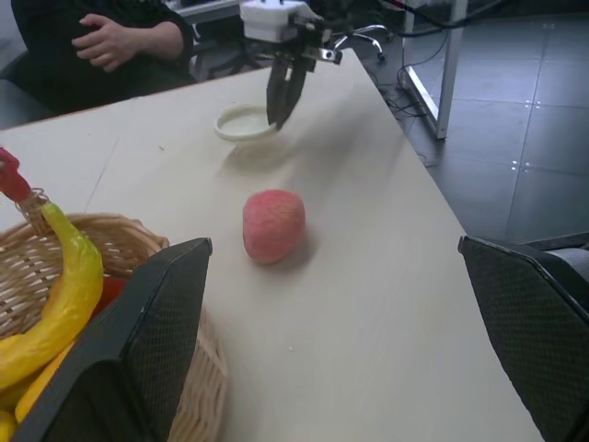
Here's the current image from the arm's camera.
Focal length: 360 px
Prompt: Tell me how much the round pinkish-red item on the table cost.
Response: Can't tell from the photo

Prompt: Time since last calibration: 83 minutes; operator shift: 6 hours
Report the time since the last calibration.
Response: 83 minutes

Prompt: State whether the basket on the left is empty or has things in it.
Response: It has things in it

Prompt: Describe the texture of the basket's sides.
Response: Woven, like wicker

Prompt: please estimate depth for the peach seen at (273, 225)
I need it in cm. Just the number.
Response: 29.2

